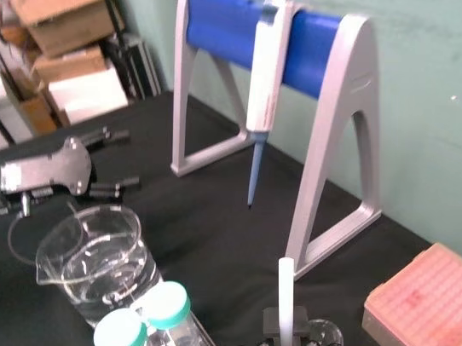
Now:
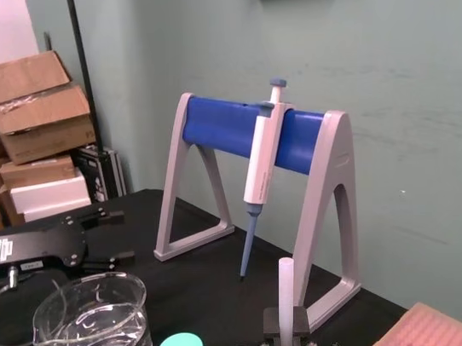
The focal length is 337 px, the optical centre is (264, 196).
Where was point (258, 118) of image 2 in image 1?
[259, 25]
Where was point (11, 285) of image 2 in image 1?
[25, 214]
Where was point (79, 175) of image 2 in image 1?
[111, 67]
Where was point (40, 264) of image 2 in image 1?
[50, 191]
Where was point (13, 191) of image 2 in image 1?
[51, 86]
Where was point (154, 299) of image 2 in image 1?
[169, 218]
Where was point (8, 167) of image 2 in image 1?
[42, 61]
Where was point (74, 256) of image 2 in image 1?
[79, 183]
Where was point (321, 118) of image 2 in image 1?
[337, 27]
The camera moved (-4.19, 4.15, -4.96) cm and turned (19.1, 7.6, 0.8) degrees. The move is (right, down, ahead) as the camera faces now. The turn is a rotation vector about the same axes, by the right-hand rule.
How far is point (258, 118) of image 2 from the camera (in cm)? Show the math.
Same point in image 1: (259, 25)
Lens distortion: small
With the camera's turn undone = (259, 25) rotated by (-19.1, -7.6, -0.8) degrees = (215, 149)
Shift in x = 215 - 258 = -43 px
Pixels from centre = 215 - 264 = -49 px
Depth = (focal length × move right - pixels from centre × move ahead) / shift = (337 × (-4.19) - (-49) × (-4.96)) / (-43) = (-1412.03 - 243.04) / (-43) = -1655.07 / (-43) = 38.5 cm
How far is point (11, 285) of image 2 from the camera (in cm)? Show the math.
Same point in image 1: (25, 214)
Lens distortion: small
With the camera's turn undone = (25, 214) rotated by (-19.1, -7.6, -0.8) degrees = (-74, 348)
Shift in x = -74 - 11 = -85 px
Pixels from centre = -74 - 264 = -338 px
Depth = (focal length × move right - pixels from centre × move ahead) / shift = (337 × (-4.19) - (-338) × (-4.96)) / (-85) = (-1412.03 - 1676.48) / (-85) = -3088.51 / (-85) = 36.3 cm
